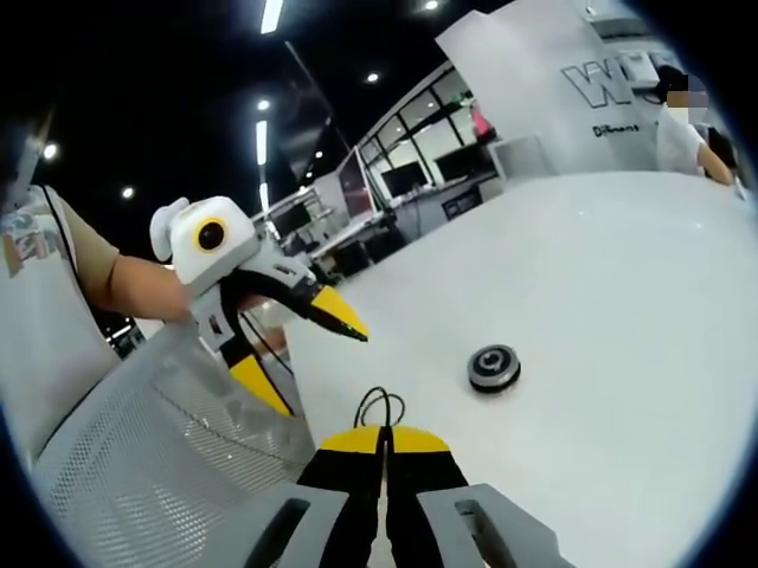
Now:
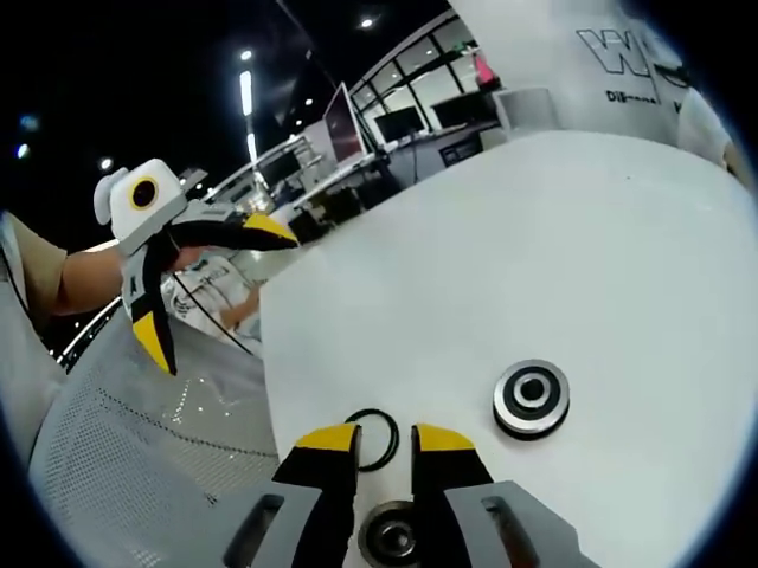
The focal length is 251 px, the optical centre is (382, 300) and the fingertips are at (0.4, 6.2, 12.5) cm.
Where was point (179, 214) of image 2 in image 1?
[249, 259]
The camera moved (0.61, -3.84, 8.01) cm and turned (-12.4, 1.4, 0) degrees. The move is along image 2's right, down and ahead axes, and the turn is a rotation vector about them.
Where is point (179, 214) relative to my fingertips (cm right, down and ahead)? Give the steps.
Match in image 1: (249, 259)
Lens distortion: too large to triangulate
Depth by eye ≈ 16.3 cm
Right of the camera ≈ -18.5 cm
Down from the camera ≈ -7.8 cm
Offset = (right, down, depth) - fingertips = (-18.5, -7.8, 16.3) - (0.4, 6.2, 12.5) = (-18.9, -14.0, 3.8) cm
Between the fingers? no
